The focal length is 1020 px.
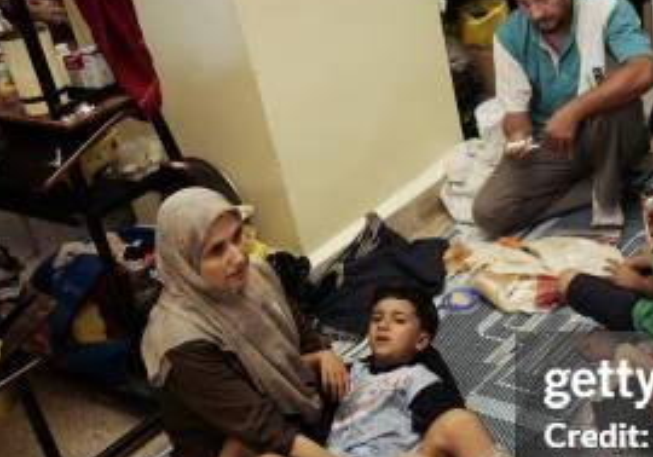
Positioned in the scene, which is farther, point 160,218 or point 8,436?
point 8,436

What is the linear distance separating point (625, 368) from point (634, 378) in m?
0.05

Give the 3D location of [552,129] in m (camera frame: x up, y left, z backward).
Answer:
(0.31, -0.71, -3.18)

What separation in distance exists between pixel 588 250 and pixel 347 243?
825 millimetres

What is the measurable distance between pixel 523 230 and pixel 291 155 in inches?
32.8

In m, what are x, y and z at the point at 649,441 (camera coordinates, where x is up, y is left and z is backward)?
(-0.45, -0.69, -2.14)

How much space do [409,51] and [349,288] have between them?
37.1 inches

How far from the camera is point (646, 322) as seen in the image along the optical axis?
8.43 ft

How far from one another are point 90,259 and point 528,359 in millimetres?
1390

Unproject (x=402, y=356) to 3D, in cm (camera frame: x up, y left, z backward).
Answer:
(-30, -18, -240)

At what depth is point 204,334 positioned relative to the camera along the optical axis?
2.25m

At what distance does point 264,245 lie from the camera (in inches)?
136

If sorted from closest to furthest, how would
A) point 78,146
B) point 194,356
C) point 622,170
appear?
point 194,356
point 78,146
point 622,170

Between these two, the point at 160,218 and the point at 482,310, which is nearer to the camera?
the point at 160,218

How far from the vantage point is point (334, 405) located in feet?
8.26

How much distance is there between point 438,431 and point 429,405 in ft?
0.78

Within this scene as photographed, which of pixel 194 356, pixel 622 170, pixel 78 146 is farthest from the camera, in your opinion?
pixel 622 170

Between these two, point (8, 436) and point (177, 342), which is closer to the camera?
point (177, 342)

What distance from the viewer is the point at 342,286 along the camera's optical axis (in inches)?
131

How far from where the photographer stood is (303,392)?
2444 millimetres

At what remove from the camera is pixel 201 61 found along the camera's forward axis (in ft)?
10.7

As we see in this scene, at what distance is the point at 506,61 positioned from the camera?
11.1 feet

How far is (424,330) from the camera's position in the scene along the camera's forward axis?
240 centimetres
